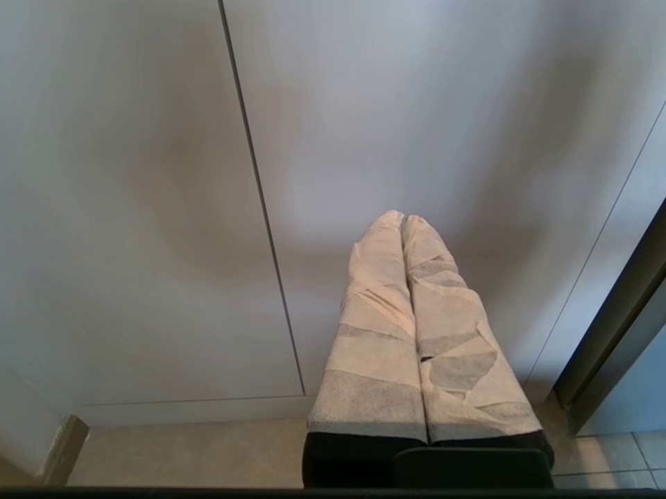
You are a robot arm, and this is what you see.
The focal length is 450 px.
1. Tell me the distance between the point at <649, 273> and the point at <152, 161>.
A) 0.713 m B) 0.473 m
A
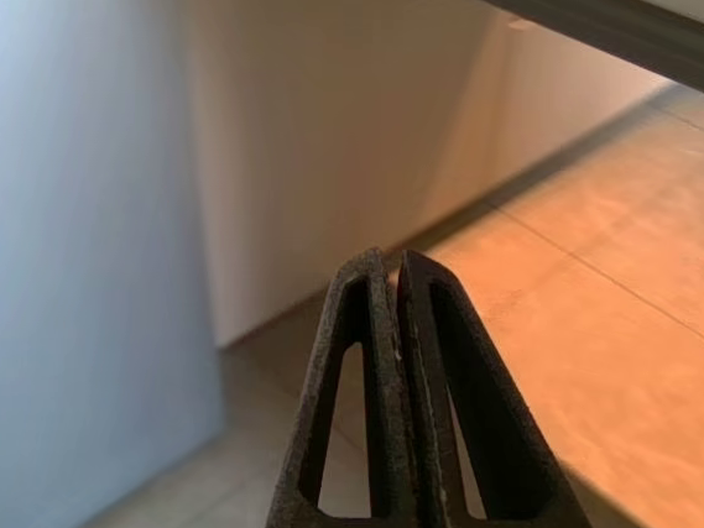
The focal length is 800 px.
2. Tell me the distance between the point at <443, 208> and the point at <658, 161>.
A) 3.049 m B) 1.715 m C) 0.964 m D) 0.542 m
D
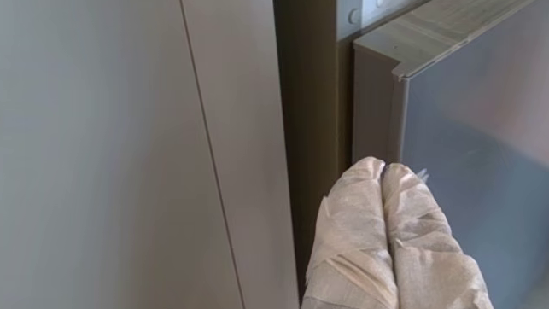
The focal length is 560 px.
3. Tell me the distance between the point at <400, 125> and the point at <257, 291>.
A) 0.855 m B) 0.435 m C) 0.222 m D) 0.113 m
C
